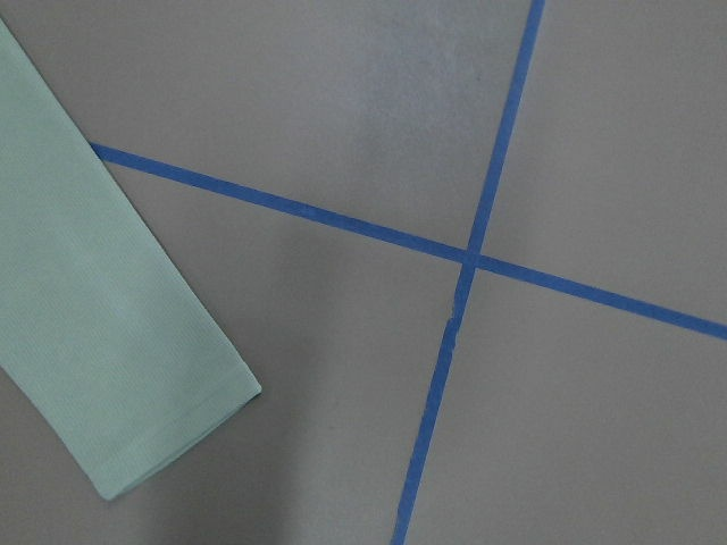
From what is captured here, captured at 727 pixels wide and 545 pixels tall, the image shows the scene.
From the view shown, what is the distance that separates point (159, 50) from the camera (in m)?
0.380

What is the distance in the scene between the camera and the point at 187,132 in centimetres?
37.5

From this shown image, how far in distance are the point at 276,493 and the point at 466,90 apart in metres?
0.316

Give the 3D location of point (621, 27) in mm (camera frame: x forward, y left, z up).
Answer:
(398, -195, 185)

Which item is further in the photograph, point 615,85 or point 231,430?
point 615,85

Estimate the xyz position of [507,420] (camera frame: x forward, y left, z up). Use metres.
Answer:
(0.366, -0.099, -0.105)

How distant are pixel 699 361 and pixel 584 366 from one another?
0.085 m

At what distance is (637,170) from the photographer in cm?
38.8

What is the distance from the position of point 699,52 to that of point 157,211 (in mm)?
422

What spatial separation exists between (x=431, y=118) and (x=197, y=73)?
173 millimetres

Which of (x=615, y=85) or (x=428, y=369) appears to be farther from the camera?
(x=615, y=85)

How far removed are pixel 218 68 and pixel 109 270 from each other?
16.4 cm

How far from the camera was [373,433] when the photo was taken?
36.1 cm

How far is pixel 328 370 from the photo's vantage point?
1.194 ft

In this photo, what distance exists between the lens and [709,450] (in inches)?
14.60

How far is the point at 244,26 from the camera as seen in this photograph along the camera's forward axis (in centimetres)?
38.5

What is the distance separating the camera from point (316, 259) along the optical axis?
37.1cm

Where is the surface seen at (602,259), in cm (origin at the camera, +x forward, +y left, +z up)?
(38.1, -17.2, 0.8)

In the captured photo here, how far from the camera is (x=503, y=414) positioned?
0.366 metres

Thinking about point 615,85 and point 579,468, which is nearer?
point 579,468

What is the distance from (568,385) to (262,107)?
0.295 m
